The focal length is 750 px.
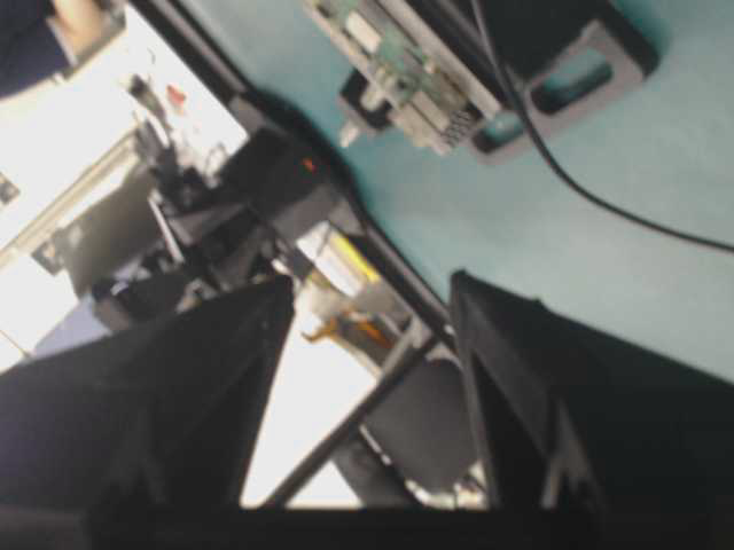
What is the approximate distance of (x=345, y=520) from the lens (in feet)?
0.234

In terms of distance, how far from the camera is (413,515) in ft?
0.236

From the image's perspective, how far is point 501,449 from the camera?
0.405 ft

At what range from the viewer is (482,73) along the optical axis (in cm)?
27.0

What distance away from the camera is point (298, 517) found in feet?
0.236

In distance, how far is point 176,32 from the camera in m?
0.534

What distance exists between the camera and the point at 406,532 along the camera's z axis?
7.0cm

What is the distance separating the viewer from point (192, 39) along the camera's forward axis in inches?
20.73
